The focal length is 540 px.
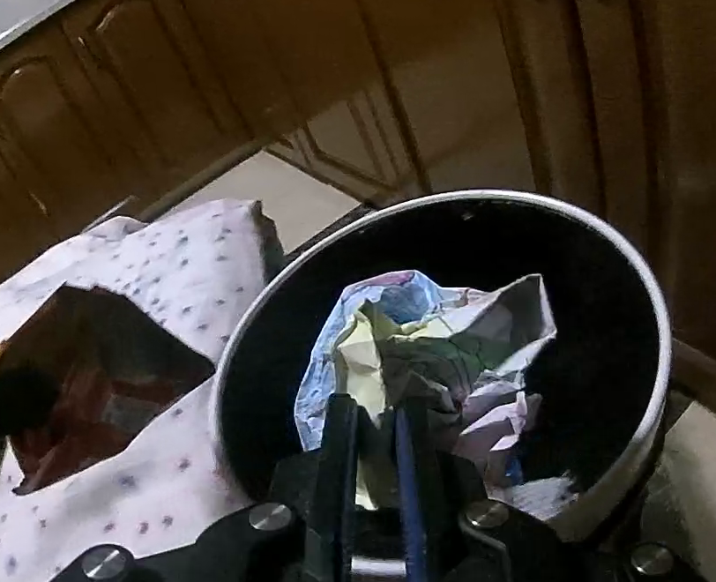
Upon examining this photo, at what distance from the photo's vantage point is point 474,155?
73.7cm

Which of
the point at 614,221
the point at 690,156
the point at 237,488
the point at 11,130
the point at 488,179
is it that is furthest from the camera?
the point at 11,130

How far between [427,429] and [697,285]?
543 mm

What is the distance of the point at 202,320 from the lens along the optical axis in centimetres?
33.5

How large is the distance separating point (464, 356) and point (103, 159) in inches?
65.16

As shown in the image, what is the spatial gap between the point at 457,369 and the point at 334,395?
0.029 meters

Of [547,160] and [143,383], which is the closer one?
[143,383]

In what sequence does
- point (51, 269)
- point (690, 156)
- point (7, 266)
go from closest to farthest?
point (690, 156)
point (51, 269)
point (7, 266)

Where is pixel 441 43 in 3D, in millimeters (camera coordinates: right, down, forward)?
(103, -308, 625)

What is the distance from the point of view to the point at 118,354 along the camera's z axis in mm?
166

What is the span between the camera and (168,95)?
153.3 cm

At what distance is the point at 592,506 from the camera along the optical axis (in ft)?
0.499

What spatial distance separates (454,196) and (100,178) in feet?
5.023

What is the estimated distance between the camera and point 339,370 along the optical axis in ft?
0.439

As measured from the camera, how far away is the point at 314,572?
7.2cm

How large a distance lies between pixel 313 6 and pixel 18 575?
885 millimetres

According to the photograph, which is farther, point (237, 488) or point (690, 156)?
point (690, 156)

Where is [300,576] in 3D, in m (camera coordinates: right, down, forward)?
(-0.009, 0.042, 0.073)

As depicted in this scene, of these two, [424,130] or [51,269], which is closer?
[51,269]

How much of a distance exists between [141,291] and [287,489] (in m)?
0.342

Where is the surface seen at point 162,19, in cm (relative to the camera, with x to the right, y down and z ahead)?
(-59.2, -80.8, 141.5)

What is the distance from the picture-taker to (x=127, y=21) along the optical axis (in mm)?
1365

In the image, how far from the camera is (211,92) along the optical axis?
1.597 metres
